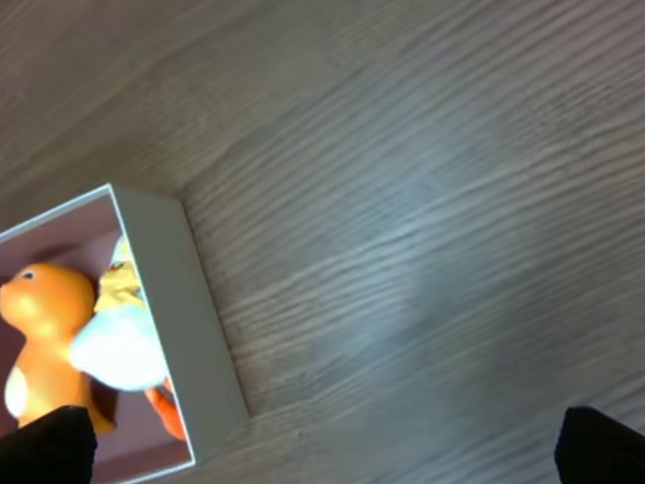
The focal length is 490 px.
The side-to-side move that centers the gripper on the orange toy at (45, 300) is 212 millimeters to the left.
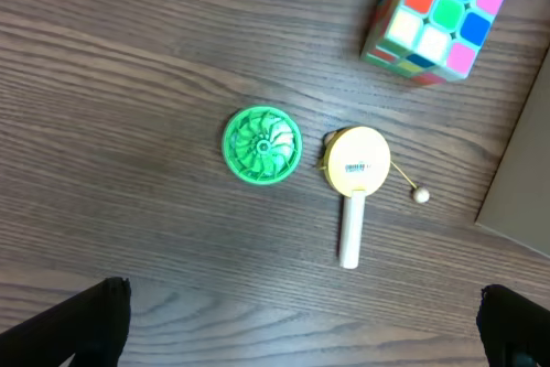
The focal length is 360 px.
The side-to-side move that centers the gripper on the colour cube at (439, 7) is 75 millimeters to the right.
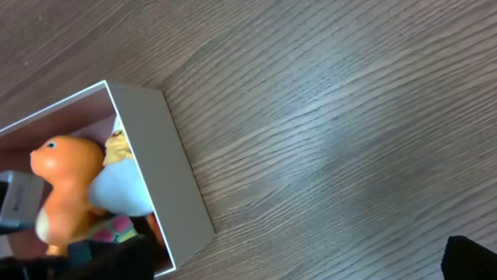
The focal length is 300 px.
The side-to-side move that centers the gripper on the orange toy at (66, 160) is 254 millimeters to the left.
